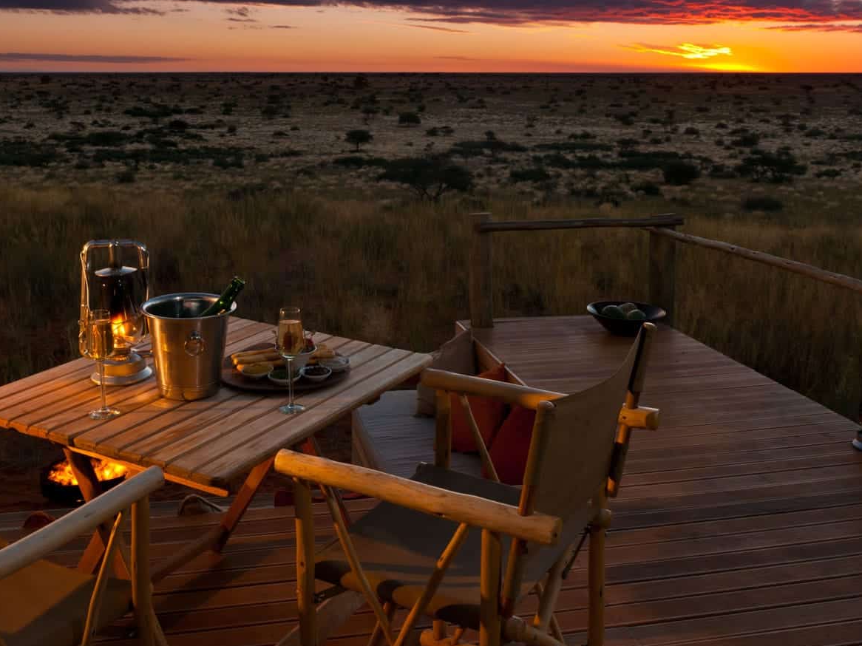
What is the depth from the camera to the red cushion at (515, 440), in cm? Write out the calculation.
Edge pixels: (519, 405), (502, 482)
Actual span across the line of sight ≈ 38.0 cm
Span in the image = sqrt((519 - 502)^2 + (482 - 405)^2) = 79 px
Focal length ≈ 790 px
Depth = focal length * actual span / span in the image = 790 * 38.0 / 79 = 380.0 cm
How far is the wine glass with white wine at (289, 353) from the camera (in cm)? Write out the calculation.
Edge pixels: (291, 307), (291, 415)
Actual span across the line of sight ≈ 35.3 cm
Span in the image = 415 - 307 = 108 px
Depth = focal length * actual span / span in the image = 790 * 35.3 / 108 = 258.2 cm
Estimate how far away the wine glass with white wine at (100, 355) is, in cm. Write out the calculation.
Edge pixels: (95, 310), (105, 419)
Actual span across the line of sight ≈ 36.3 cm
Span in the image = sqrt((105 - 95)^2 + (419 - 310)^2) = 109 px
Depth = focal length * actual span / span in the image = 790 * 36.3 / 109 = 263.1 cm
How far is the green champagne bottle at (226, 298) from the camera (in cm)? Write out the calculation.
Edge pixels: (240, 276), (207, 316)
Actual span across the line of sight ≈ 17.0 cm
Span in the image = sqrt((240 - 207)^2 + (316 - 276)^2) = 52 px
Depth = focal length * actual span / span in the image = 790 * 17.0 / 52 = 258.3 cm
